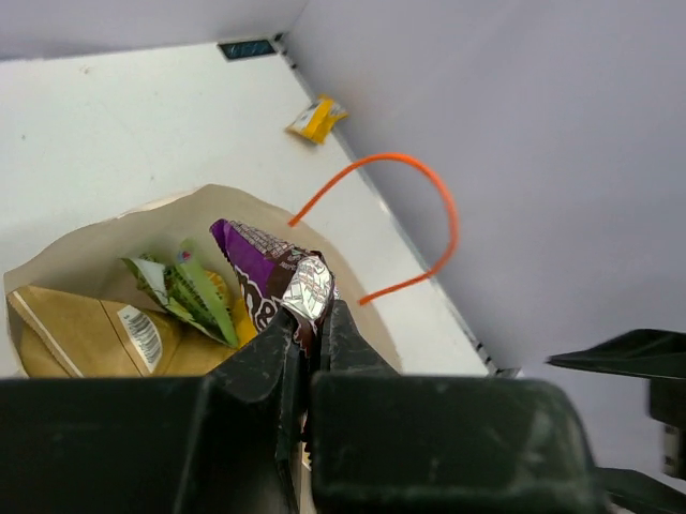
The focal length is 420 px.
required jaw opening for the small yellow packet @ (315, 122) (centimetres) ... 5.2
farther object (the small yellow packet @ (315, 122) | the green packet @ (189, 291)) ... small yellow packet
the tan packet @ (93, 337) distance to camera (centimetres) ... 23.5
